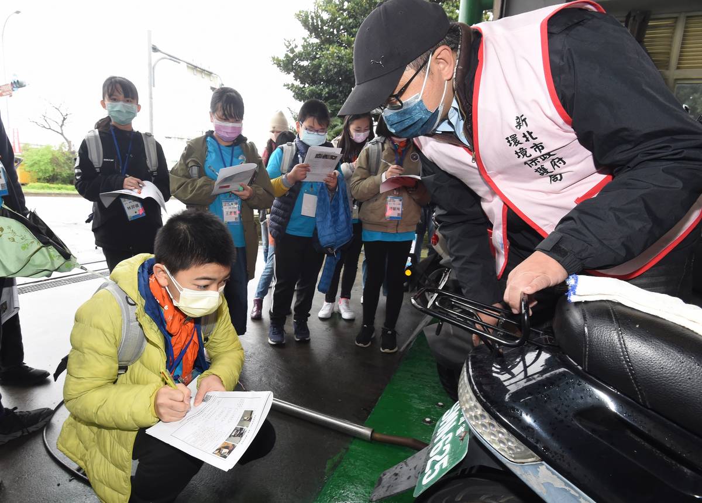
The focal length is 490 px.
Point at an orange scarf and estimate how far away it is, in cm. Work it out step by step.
Position in the image: (176, 329)
Edges: (151, 274), (191, 379)
Size in pixels = √((191 − 151)² + (379 − 274)²) = 112 px
Physical size ≈ 25.6 cm
Depth = focal length × physical size / size in pixels = 490 × 25.6 / 112 = 112.0 cm
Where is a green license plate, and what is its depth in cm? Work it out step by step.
Position in the image: (444, 448)
Edges: (416, 496), (462, 411)
Size in pixels = √((462 − 416)² + (496 − 411)²) = 97 px
Physical size ≈ 16.0 cm
Depth = focal length × physical size / size in pixels = 490 × 16.0 / 97 = 80.8 cm
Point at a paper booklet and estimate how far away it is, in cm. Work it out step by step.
Position in the image: (217, 425)
Edges: (148, 434), (269, 409)
Size in pixels = √((269 − 148)² + (434 − 409)²) = 124 px
Physical size ≈ 24.3 cm
Depth = focal length × physical size / size in pixels = 490 × 24.3 / 124 = 96.0 cm
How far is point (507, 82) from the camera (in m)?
0.87
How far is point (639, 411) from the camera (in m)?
0.62
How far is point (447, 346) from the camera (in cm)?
144.1
